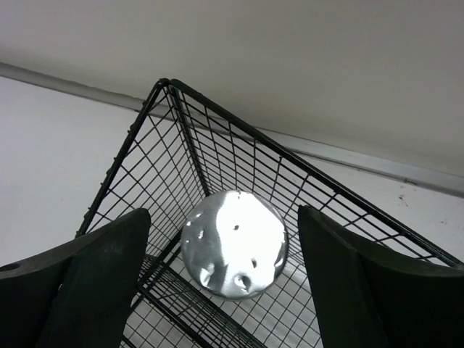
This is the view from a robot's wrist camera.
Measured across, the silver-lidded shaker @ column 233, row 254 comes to 5.6 centimeters.
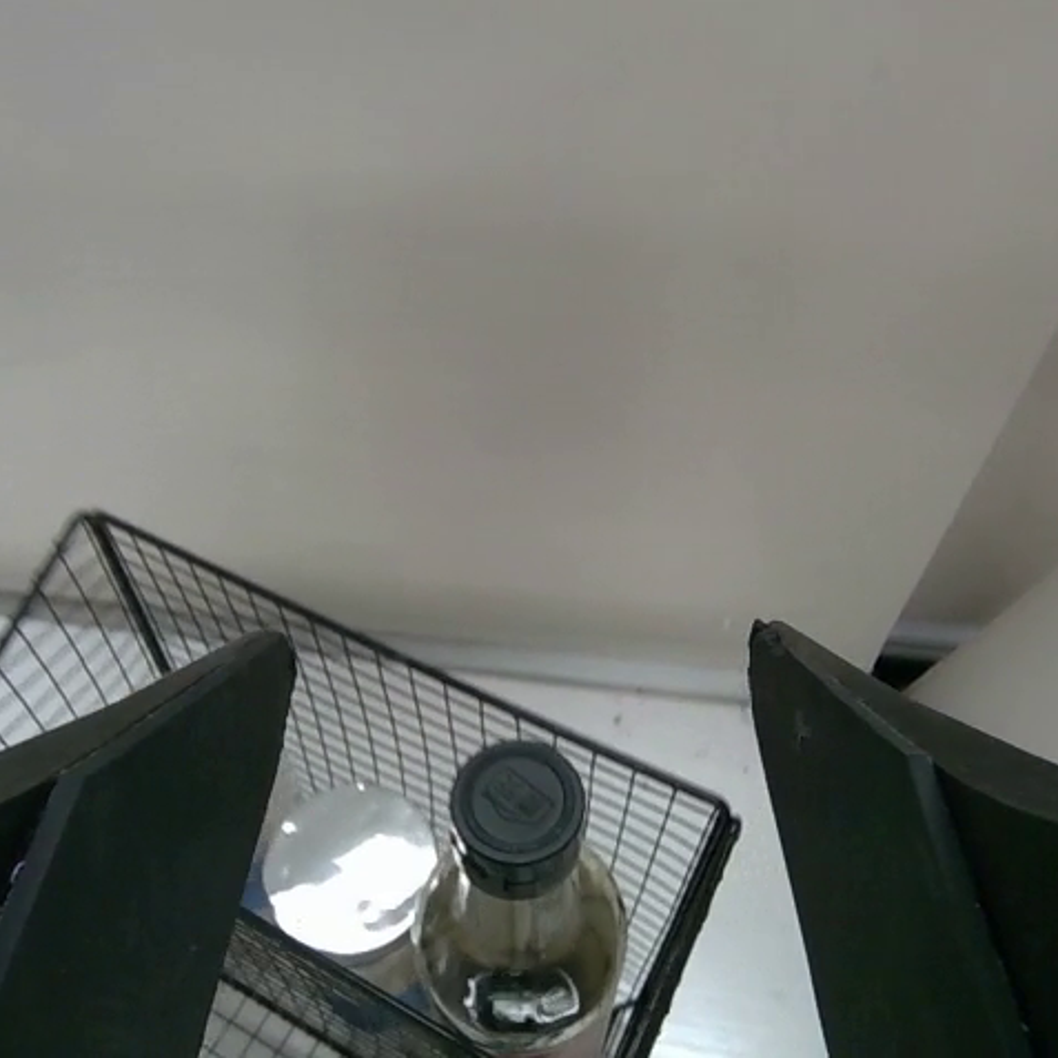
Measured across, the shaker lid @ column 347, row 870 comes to 5.1 centimeters.
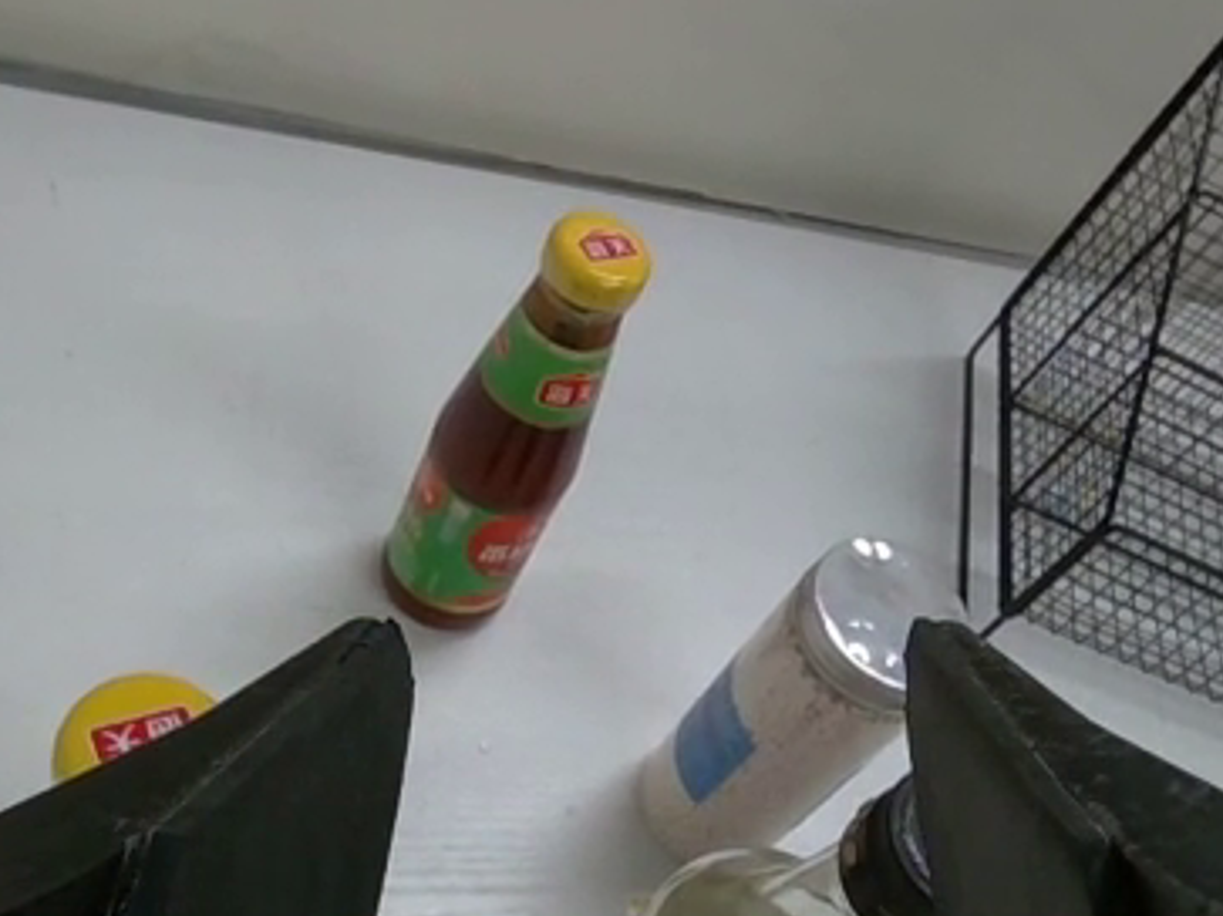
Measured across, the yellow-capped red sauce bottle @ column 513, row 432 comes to 4.7 centimeters.
